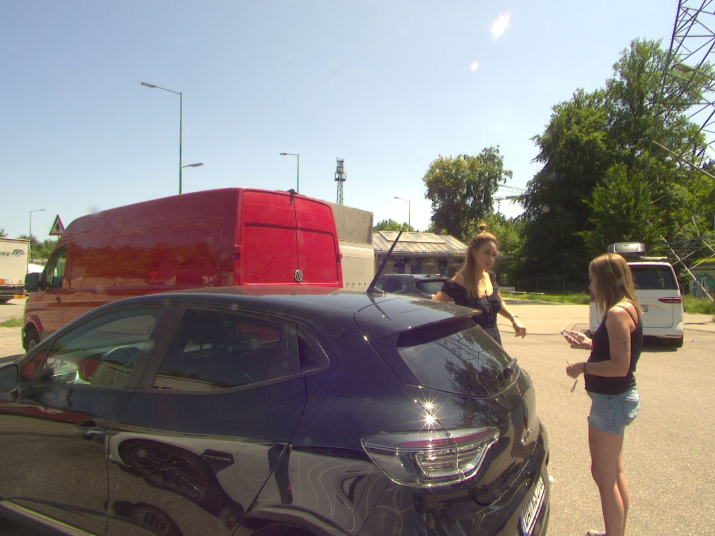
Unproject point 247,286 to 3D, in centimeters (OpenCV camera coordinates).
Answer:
(-119, 19, 500)

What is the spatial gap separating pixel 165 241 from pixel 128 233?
97 cm

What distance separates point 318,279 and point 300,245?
492 mm

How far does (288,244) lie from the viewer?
5.47 m

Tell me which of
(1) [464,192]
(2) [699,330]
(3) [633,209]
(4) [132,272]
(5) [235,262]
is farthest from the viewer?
(1) [464,192]

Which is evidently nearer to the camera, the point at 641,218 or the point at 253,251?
the point at 253,251

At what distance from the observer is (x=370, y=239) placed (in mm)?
9567

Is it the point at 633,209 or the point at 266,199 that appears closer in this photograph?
the point at 266,199

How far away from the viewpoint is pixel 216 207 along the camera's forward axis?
522 centimetres

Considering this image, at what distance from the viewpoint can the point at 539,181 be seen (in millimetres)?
50298

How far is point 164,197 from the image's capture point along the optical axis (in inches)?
235

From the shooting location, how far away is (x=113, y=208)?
22.6ft

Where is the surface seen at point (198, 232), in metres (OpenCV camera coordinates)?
(-1.83, -0.39, 5.35)

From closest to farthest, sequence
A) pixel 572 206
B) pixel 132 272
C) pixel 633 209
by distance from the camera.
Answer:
pixel 132 272 → pixel 633 209 → pixel 572 206

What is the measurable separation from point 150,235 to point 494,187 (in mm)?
61407

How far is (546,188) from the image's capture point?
48250mm

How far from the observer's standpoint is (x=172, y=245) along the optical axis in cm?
566

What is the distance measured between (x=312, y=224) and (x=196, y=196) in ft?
4.58

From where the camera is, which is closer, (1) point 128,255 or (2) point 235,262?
(2) point 235,262

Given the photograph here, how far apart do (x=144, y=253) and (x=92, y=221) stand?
1.89 meters

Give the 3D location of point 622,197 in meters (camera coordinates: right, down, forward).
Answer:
(18.08, -4.60, 30.58)

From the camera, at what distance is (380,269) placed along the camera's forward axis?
2243 mm

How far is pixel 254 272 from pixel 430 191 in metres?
61.7
